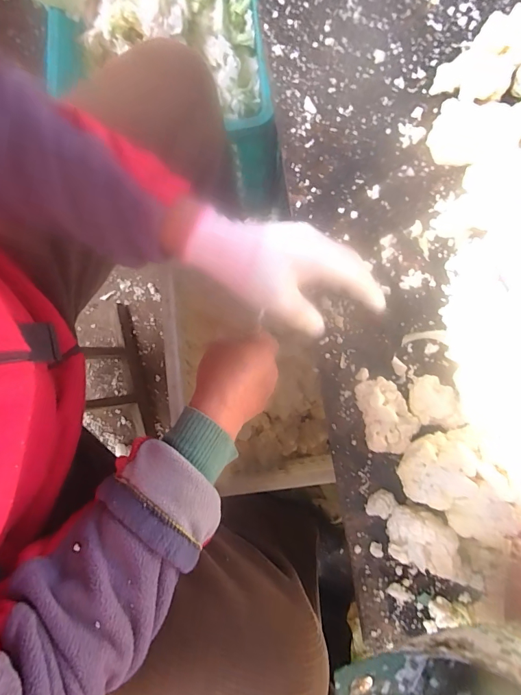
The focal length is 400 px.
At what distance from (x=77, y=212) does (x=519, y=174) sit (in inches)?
17.53

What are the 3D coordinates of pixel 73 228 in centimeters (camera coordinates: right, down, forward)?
(-15.4, -9.8, 32.6)

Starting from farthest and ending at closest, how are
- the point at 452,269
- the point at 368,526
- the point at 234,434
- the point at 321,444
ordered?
the point at 321,444 → the point at 452,269 → the point at 368,526 → the point at 234,434

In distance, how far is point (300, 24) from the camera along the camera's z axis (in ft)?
1.759

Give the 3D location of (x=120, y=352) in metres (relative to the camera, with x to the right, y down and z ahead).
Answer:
(-0.290, 0.011, 0.824)

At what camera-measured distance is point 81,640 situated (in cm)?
24.6

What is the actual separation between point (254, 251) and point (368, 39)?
42.8 cm

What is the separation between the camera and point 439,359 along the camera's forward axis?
43.4 cm

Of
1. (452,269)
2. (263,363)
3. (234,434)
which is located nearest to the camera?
(234,434)

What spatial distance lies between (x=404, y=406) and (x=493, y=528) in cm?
13.0

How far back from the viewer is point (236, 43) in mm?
745

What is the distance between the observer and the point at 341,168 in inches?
19.33

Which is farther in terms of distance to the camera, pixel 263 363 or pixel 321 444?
pixel 321 444

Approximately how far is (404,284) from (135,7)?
0.634m

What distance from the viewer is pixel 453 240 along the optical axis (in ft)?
1.514

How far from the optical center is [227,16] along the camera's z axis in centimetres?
72.3

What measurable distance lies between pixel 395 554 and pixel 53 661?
0.960 ft

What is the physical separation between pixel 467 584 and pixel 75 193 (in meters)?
0.506

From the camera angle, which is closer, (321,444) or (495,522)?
(495,522)

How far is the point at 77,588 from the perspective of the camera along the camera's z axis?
0.258 metres

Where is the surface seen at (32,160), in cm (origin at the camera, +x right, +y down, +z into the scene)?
(-16.8, -13.8, 29.2)

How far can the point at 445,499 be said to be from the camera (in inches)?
14.43
